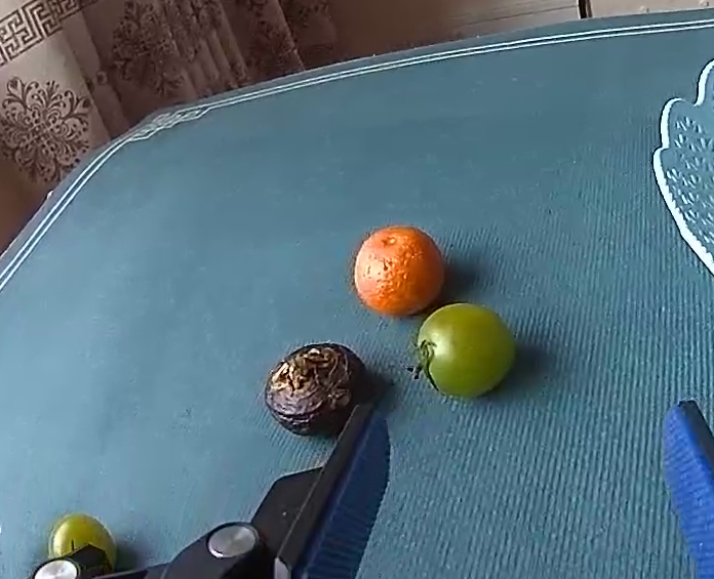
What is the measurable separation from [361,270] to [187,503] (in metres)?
0.12

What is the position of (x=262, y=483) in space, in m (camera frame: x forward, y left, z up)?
(0.242, 0.040, -0.076)

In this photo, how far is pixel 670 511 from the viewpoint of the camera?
168 millimetres

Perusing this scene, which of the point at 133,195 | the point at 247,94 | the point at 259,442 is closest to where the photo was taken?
the point at 259,442

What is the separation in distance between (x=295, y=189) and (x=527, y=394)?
230mm

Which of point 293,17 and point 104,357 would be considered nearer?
point 104,357

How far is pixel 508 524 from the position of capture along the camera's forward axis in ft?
0.62

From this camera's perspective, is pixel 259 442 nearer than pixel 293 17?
Yes

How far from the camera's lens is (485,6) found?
134.0cm

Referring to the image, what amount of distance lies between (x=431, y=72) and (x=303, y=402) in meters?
0.33

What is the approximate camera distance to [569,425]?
0.678 ft

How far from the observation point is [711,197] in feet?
0.70

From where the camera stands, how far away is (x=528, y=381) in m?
0.23

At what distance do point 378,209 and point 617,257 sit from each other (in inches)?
5.62

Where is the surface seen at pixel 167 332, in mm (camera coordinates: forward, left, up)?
(339, 106, -24)

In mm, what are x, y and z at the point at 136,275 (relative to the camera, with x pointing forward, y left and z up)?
(398, 146, 8)

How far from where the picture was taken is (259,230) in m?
0.38

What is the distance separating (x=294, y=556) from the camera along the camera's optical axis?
0.267 feet

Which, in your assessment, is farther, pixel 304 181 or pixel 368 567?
pixel 304 181

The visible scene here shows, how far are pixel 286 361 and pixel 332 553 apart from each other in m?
0.16

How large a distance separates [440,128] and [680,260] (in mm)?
201

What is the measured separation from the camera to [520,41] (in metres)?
0.47

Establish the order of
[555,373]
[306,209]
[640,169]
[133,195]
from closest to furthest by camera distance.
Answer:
[555,373] → [640,169] → [306,209] → [133,195]
